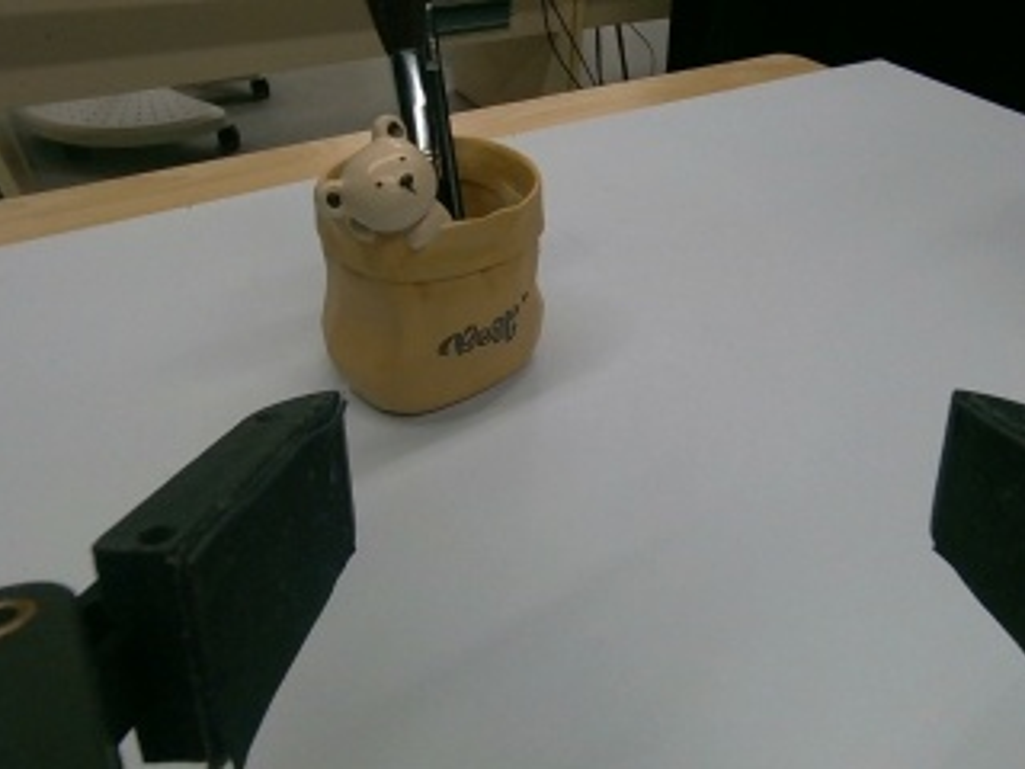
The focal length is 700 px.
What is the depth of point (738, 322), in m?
0.324
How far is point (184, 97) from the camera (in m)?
1.683
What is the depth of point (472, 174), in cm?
27.3
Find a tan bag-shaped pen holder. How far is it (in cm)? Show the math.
Location: (434, 305)
Endpoints: (325, 265), (536, 265)
Apparent size = 536 − 325 = 211 px
Physical size ≈ 7.4 cm
Distance from the camera = focal length × physical size / apparent size = 700 × 7.4 / 211 = 24.5 cm
